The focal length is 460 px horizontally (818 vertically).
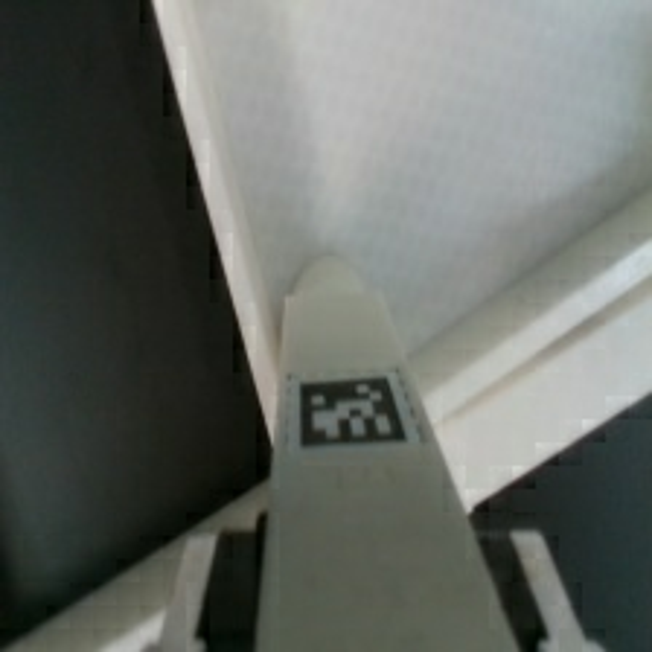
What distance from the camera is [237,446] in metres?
0.186

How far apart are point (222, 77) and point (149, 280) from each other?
0.168ft

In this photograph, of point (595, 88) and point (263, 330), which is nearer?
point (263, 330)

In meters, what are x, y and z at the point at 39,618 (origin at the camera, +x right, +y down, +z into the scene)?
(-0.121, 0.070, 0.191)

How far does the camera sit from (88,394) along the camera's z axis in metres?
0.179

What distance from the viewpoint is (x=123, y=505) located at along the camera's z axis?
18.6 cm

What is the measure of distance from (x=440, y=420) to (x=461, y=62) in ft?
0.241

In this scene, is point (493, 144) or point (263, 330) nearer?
point (263, 330)

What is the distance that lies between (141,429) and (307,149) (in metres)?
0.090

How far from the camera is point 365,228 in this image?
17.4cm

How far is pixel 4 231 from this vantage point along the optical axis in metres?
0.168

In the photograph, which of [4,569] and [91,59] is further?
[4,569]

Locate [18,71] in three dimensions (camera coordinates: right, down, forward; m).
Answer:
(-0.109, -0.049, 0.160)

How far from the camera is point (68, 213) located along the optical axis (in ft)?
0.552

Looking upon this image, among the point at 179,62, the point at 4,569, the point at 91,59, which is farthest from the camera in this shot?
the point at 4,569

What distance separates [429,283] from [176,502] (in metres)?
0.113

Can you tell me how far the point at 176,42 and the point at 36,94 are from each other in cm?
6.4

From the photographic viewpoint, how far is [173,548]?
186 millimetres

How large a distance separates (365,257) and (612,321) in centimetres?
8.7

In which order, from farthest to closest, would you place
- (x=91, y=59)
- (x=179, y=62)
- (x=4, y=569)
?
(x=4, y=569)
(x=91, y=59)
(x=179, y=62)

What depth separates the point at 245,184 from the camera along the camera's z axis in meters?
0.169

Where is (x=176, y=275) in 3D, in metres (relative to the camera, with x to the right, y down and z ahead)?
(-0.058, -0.010, 0.174)

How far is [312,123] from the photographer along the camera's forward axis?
16.7cm
